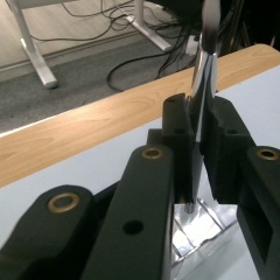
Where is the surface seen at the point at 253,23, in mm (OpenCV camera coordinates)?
(606, -624, 1272)

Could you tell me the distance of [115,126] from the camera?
392 mm

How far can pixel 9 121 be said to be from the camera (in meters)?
1.26

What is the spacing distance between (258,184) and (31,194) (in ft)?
0.92

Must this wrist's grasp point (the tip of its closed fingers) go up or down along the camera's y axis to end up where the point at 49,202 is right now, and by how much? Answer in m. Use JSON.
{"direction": "down", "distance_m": 0.020}

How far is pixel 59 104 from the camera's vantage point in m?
1.33

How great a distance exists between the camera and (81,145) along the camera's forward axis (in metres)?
0.37

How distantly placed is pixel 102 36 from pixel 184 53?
55.9 centimetres

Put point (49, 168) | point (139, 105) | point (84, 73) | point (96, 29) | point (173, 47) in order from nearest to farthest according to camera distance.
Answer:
point (49, 168) < point (139, 105) < point (84, 73) < point (173, 47) < point (96, 29)

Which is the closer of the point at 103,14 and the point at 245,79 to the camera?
the point at 245,79

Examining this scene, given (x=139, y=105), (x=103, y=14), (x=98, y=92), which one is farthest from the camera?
(x=103, y=14)

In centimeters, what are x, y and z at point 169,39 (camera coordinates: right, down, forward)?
(20.9, -70.0, 174.2)

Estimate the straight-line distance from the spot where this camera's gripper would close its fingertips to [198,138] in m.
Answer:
0.006

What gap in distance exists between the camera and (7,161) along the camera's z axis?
0.35 m

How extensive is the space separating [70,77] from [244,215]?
1498 millimetres

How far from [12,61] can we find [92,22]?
2.035 feet

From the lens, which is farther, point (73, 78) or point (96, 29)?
point (96, 29)

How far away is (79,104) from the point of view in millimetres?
1331

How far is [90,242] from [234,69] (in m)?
0.49

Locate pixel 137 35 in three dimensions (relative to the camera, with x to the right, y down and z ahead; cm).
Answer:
(-1.5, -73.1, 179.4)

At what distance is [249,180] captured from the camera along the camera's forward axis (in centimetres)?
7.3

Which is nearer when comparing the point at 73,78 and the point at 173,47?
the point at 73,78

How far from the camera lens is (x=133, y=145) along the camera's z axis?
0.34 meters

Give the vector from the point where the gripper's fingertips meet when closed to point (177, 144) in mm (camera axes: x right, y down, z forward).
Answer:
(-9, 6, -19)

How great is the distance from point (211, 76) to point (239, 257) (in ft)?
0.73

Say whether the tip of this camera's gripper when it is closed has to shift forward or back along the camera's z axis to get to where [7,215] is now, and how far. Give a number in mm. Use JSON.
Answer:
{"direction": "forward", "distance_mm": 180}

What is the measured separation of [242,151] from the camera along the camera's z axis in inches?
3.27
